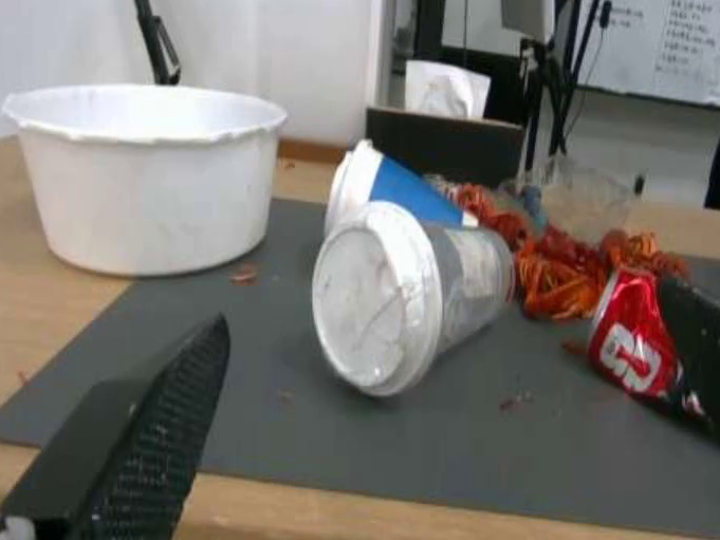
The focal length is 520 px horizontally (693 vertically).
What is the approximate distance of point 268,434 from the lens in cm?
28.6

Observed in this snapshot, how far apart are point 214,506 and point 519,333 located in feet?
0.850

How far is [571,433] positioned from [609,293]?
0.094 meters

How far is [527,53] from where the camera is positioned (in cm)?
224.2

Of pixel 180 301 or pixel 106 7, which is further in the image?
pixel 106 7

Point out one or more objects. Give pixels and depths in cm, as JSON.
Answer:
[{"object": "lidded cup", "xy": [408, 303], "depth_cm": 28.0}]

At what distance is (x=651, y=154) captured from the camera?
2.720 m

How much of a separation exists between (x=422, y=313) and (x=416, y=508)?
7.8 cm

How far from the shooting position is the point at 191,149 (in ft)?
1.305

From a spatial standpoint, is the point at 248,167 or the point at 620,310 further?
the point at 248,167

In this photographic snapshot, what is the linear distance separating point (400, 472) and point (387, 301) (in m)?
0.070

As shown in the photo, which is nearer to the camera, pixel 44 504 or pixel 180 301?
pixel 44 504

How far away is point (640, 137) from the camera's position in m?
2.700

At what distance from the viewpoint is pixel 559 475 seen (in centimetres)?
27.5

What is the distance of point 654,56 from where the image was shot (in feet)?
7.821

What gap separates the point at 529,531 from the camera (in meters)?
0.242

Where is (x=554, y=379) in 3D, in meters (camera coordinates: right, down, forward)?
(0.137, 0.058, 0.354)

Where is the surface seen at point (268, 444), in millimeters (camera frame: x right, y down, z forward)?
(-49, 70, 281)
